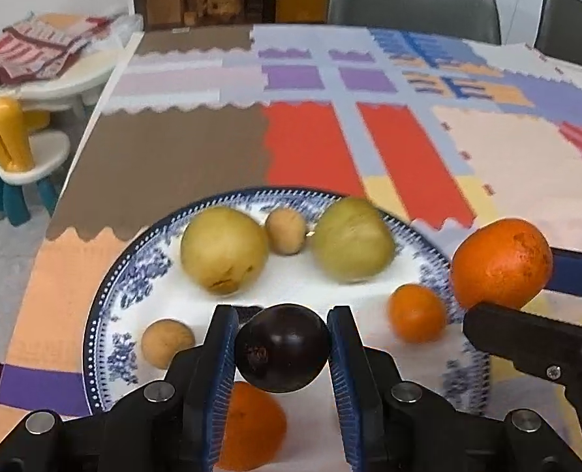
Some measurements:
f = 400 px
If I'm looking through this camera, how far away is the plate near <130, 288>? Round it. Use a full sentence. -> The range from the camera to the plate near <130, 288> is 21 centimeters.
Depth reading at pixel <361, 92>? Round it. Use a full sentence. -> By my estimate, pixel <361, 92> is 42 centimeters from the camera.
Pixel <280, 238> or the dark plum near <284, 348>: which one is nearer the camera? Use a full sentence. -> From the camera's viewpoint, the closer of pixel <280, 238> and the dark plum near <284, 348> is the dark plum near <284, 348>.
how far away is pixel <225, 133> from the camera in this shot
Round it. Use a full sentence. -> From the viewpoint of this photo, pixel <225, 133> is 35 centimeters away.
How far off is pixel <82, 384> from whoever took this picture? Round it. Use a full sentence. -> By my estimate, pixel <82, 384> is 18 centimeters from the camera.
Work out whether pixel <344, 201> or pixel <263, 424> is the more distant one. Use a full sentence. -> Comparing pixel <263, 424> and pixel <344, 201>, the more distant object is pixel <344, 201>.
